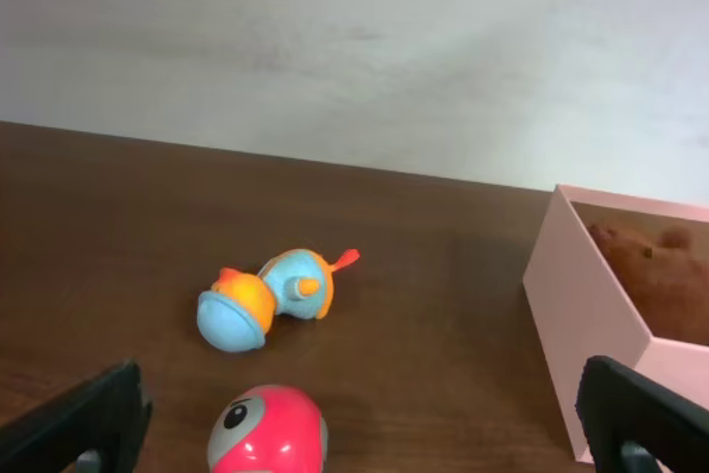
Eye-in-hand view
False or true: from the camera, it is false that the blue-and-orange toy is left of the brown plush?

false

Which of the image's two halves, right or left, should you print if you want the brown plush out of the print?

left

